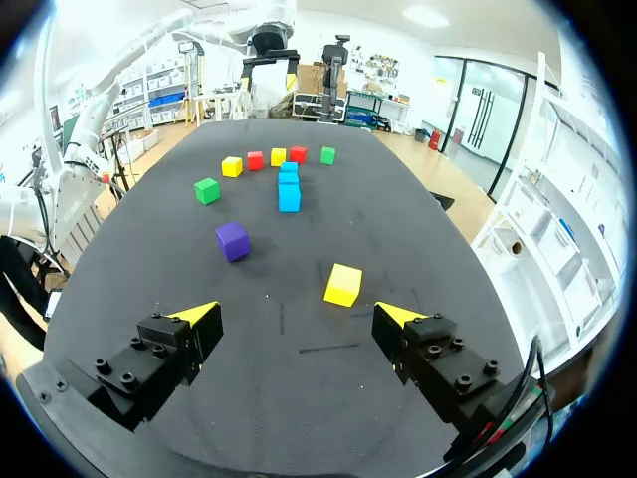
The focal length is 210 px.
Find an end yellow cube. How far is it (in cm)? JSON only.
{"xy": [277, 156], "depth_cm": 41.8}
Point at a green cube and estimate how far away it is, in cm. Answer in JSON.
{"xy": [206, 189], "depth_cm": 29.7}
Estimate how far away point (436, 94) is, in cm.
339.4
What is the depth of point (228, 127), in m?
0.64
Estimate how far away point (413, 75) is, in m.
3.33
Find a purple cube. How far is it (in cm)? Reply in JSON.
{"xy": [233, 239], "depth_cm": 22.3}
